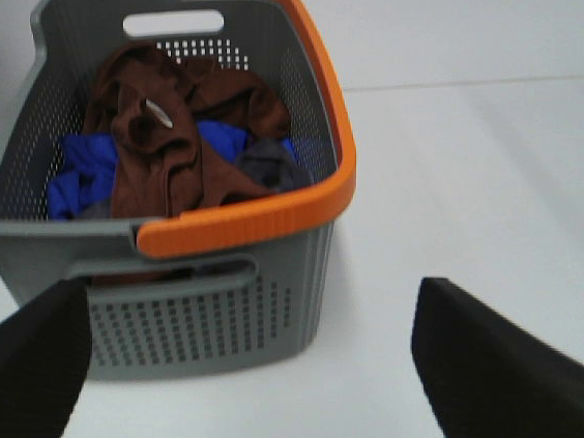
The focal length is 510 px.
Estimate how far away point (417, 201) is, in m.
0.573
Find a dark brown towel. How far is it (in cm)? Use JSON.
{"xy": [171, 173], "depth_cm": 43.8}
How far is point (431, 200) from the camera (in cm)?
57.3
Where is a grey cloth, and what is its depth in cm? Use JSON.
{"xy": [265, 162], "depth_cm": 51.6}
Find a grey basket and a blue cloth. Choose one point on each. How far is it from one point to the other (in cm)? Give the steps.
Grey basket: at (251, 313), depth ≈ 37.3 cm
Blue cloth: at (85, 180), depth ≈ 49.0 cm
Gap in the image plane ≈ 18.5 cm
Depth gap = 49.0 - 37.3 = 11.7 cm
Straight-line distance = sqrt(gap in the image plane^2 + depth gap^2) = sqrt(18.5^2 + 11.7^2) = 21.9 cm
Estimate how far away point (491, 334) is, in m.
0.091
